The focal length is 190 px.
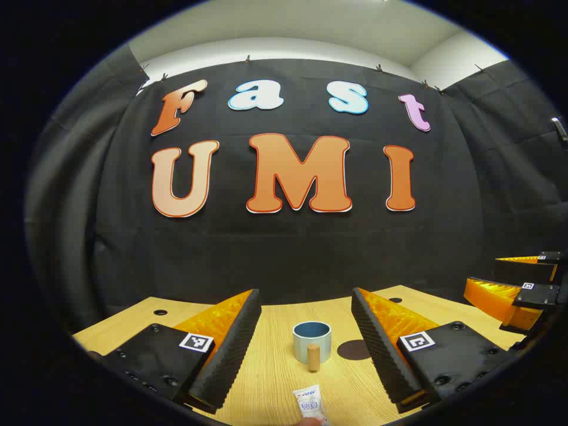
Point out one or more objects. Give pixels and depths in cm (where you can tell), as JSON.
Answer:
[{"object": "pale wall", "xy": [294, 47]}, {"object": "black cloth wall", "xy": [306, 248], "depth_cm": 68.2}, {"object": "table", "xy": [276, 378]}]

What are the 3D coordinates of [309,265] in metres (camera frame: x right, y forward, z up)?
(0.094, 0.682, -0.227)

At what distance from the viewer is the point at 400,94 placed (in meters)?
0.652

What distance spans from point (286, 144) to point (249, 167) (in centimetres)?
17.3

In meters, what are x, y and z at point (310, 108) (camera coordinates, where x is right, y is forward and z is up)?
(0.103, 0.697, 0.512)

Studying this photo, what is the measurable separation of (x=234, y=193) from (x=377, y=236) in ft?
1.925

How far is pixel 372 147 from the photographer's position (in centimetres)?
67.9

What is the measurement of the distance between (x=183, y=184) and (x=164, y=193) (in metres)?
0.108

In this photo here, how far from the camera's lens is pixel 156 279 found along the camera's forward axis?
0.693 m

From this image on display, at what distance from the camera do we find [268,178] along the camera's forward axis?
27.03 inches

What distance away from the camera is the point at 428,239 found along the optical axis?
660 millimetres

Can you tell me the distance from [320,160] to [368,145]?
22.8 cm

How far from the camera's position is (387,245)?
672 mm

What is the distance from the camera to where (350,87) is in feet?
2.304

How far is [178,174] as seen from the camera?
69.9 centimetres
